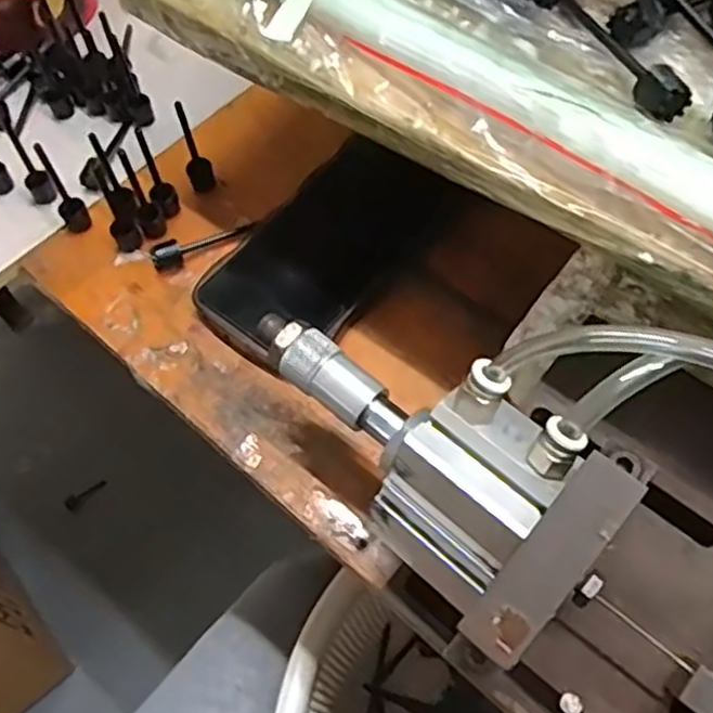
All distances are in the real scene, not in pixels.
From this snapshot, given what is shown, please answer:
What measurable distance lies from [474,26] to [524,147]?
0.07 meters

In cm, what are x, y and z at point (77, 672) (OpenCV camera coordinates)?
(-36.4, 41.0, 98.1)

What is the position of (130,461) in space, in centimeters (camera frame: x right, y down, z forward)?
(-33.4, 15.3, 110.1)

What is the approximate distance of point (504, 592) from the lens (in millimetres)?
230

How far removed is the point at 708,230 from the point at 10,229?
1.248 ft

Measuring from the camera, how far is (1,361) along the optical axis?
122.1 centimetres

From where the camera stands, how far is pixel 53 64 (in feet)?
1.61

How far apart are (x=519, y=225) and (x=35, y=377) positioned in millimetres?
1003

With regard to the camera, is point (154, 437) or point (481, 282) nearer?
point (481, 282)

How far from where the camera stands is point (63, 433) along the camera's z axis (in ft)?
3.75

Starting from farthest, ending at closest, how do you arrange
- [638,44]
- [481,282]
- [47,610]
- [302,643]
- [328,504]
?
[47,610], [302,643], [481,282], [328,504], [638,44]

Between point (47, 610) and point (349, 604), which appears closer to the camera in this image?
point (349, 604)

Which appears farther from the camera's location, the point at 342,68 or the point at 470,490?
the point at 342,68

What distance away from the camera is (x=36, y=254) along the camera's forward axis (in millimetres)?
423

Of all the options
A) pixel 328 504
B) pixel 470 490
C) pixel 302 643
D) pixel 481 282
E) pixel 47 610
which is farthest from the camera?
pixel 47 610

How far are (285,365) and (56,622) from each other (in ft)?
2.83

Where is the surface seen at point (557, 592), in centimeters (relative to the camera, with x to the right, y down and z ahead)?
(6.0, 7.0, 22.6)

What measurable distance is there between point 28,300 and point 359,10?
1128mm

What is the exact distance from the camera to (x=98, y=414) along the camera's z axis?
45.57 inches

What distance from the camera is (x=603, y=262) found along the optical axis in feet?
1.10

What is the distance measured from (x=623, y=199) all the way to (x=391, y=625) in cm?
42.7

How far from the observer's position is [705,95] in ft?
0.89

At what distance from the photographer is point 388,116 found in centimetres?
28.2
